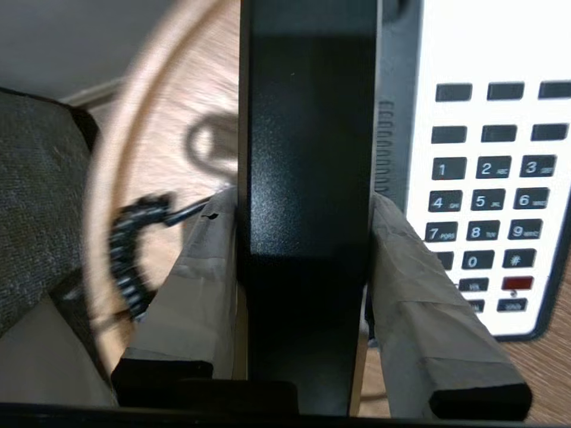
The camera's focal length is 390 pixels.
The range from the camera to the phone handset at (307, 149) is 11.2 centimeters.
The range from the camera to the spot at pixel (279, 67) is 10.6 centimeters.
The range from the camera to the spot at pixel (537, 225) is 19.7 centimeters.
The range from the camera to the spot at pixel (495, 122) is 18.3 centimeters.
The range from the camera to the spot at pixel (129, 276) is 23.1 centimeters.
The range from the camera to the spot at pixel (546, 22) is 17.3 centimeters.
